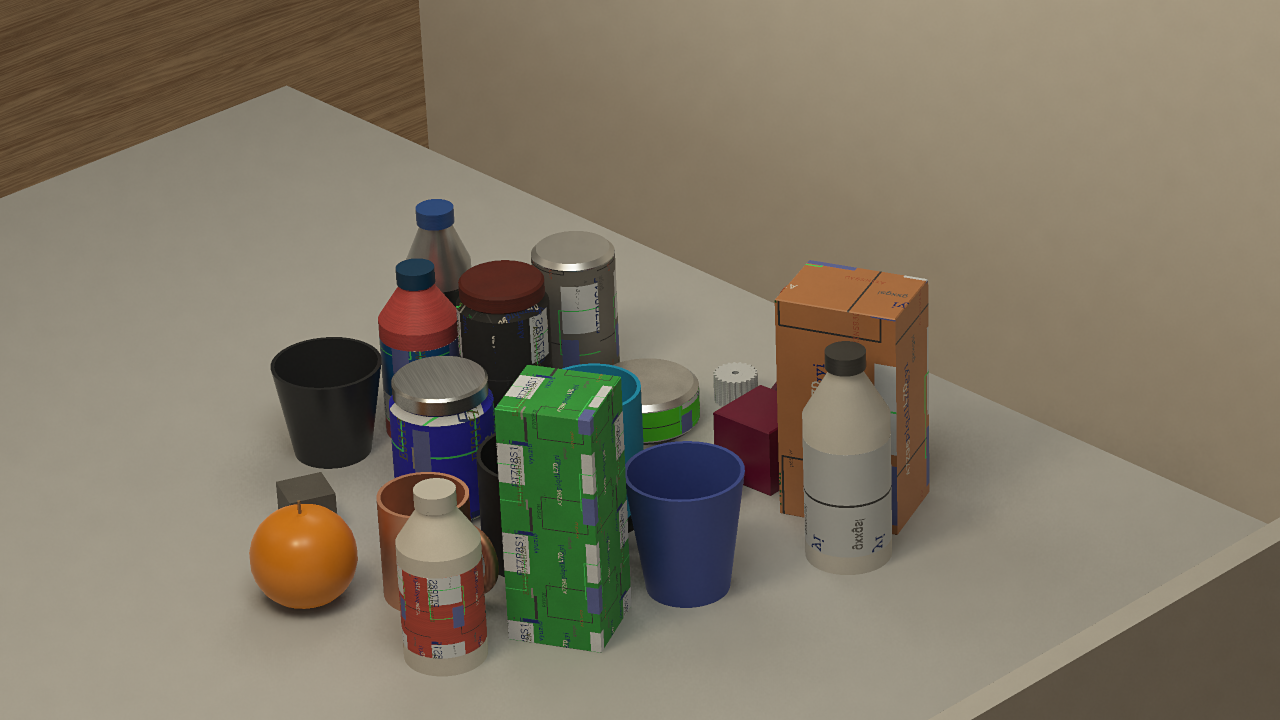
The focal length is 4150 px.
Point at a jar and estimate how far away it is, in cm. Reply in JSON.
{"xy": [441, 419], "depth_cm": 308.3}
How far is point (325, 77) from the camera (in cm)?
570.2
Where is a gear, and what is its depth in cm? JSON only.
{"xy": [733, 381], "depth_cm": 326.2}
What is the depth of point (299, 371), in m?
3.236
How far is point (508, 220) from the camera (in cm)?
358.3
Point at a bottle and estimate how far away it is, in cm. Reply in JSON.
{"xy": [847, 468], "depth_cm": 300.0}
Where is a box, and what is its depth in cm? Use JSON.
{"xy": [563, 507], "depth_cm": 291.2}
